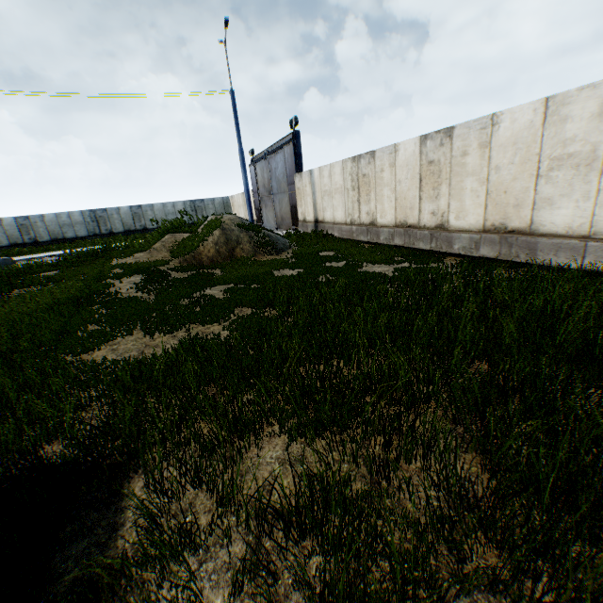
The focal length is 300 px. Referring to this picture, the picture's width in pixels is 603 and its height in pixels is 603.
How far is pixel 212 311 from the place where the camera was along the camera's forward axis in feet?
22.0

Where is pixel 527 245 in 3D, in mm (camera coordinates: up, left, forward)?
(1395, -5613, 7500)

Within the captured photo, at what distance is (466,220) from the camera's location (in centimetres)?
891

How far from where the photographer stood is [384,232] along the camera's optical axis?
12375 mm

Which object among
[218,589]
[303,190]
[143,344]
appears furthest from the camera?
[303,190]

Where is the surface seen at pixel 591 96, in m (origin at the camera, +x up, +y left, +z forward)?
(4.00, -5.65, 5.88)

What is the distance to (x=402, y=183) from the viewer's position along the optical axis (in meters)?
10.9

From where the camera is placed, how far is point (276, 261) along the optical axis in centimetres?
1152

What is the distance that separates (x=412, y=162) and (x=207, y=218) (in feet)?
31.4

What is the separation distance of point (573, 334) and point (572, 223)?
4.44m

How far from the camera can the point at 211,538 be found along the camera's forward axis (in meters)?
2.20

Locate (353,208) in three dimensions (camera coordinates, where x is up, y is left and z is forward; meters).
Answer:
(4.35, -2.45, 14.12)

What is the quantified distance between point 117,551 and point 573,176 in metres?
9.39

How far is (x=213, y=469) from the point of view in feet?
8.59

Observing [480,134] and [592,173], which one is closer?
[592,173]

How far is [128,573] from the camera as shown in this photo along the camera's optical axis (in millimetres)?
2027

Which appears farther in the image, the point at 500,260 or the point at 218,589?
the point at 500,260

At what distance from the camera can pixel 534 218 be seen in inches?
285

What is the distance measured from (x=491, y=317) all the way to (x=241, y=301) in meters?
4.89

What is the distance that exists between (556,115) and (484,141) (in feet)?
5.37

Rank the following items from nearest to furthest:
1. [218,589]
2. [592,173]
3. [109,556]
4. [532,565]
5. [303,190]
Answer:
[532,565], [218,589], [109,556], [592,173], [303,190]

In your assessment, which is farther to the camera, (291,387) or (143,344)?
(143,344)

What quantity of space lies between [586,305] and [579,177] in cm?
352
